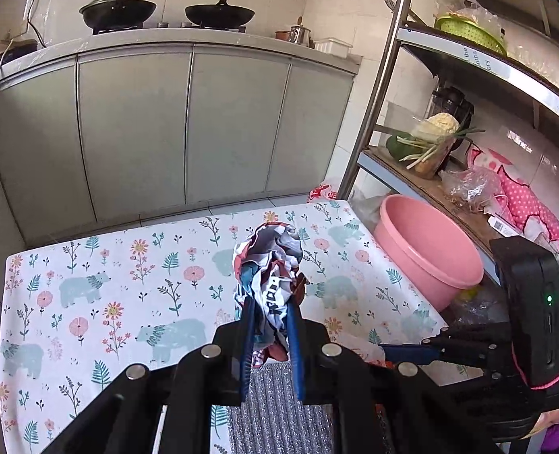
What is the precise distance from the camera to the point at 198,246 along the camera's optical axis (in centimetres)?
27.5

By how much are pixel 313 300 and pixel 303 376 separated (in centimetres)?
19.7

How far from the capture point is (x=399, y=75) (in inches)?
32.75

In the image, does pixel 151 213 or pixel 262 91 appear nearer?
pixel 262 91

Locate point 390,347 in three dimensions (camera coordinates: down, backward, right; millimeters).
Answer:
(101, -180, 97)

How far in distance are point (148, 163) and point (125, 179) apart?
0.360ft

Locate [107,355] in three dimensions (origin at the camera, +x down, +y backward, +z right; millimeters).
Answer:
(108, -154, -147)

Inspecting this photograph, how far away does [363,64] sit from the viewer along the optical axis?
0.960m

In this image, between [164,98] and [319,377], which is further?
[164,98]

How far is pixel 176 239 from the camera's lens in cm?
27.1

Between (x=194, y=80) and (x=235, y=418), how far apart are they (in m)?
0.903

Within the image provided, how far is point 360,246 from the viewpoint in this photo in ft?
1.127

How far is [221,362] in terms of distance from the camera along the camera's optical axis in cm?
7.2

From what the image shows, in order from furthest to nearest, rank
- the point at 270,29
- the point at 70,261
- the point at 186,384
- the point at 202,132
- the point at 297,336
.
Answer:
the point at 270,29 > the point at 202,132 > the point at 70,261 > the point at 297,336 > the point at 186,384

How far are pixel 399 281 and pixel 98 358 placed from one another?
35.1 cm

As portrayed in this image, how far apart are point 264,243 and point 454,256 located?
0.458 meters

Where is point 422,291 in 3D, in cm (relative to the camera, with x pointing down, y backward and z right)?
(9.0, -30.9, 20.9)

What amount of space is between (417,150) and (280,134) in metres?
0.646

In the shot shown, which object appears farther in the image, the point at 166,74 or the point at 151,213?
the point at 151,213

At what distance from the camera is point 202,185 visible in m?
1.010

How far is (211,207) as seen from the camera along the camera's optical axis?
1123 mm

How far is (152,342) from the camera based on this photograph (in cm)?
17.9

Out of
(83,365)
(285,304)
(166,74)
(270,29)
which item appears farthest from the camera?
(270,29)
